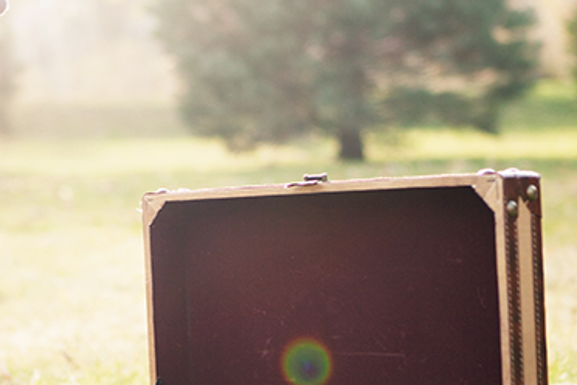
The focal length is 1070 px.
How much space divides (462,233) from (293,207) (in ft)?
1.44

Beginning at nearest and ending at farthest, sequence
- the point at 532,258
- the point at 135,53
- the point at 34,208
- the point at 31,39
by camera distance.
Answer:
the point at 532,258, the point at 34,208, the point at 135,53, the point at 31,39

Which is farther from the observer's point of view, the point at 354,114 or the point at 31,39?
the point at 31,39

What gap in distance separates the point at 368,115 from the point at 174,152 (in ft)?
24.4

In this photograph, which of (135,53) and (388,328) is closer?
(388,328)

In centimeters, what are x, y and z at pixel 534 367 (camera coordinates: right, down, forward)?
(48, 34, 211)

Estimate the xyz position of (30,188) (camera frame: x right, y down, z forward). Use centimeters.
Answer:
(-357, -5, 1453)

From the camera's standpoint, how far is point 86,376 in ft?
13.9

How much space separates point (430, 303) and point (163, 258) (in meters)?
0.67

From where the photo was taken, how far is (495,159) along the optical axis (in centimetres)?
1775

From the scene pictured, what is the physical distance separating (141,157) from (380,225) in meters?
20.9

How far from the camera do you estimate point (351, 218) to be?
2586 millimetres

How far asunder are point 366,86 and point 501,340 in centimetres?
1655

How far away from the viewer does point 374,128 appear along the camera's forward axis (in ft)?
59.9

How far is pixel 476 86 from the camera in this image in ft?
64.5

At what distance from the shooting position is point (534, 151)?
20.8 metres

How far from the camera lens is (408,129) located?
1889 centimetres

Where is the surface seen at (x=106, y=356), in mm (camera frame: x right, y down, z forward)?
(-809, 726, 4679)

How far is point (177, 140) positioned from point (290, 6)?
37.9 ft

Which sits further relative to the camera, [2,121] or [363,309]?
[2,121]

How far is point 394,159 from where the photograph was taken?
18142mm

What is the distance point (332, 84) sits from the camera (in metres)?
17.9

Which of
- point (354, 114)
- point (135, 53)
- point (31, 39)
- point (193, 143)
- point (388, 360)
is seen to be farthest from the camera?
point (31, 39)
